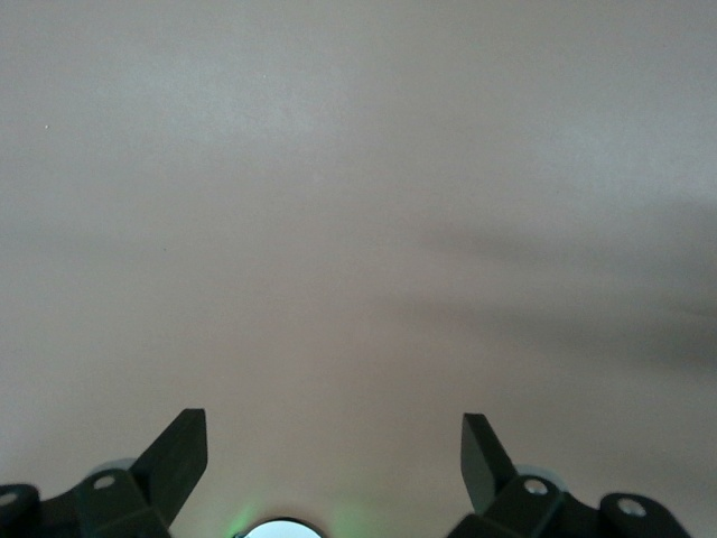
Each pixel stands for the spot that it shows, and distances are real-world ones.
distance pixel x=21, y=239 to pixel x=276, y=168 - 36.3 cm
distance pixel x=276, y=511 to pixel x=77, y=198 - 53.7 cm
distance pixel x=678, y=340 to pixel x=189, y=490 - 66.1 cm
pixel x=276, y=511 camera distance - 67.2 cm
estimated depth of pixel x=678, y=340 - 58.5 cm
